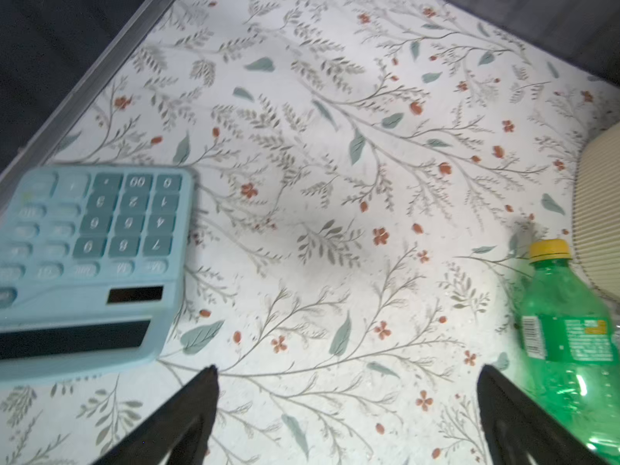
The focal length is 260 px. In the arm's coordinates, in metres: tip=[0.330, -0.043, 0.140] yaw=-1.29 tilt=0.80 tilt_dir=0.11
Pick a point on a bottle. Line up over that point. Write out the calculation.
Bottle: at (577, 388)
Where the gripper would land: (317, 351)
Gap right in the picture ≈ 0.186 m
Gap up in the picture ≈ -0.025 m
Picture right, in the arm's axes = (cos(yaw), sin(yaw)) = (cos(-1.29), sin(-1.29)) = (0.277, -0.961)
Picture up, in the arm's axes = (-sin(yaw), cos(yaw)) = (0.961, 0.277)
Move = gap right × picture right + gap up × picture up = 0.186 × (0.277, -0.961) + (-0.025) × (0.961, 0.277) = (0.027, -0.186) m
New position = tip + move = (0.330, -0.043) + (0.027, -0.186) = (0.357, -0.229) m
Distance to move = √(0.027² + (-0.186)²) = 0.188 m
Lined up already (within 0.02 m)? 0.188 ≥ 0.02, so no
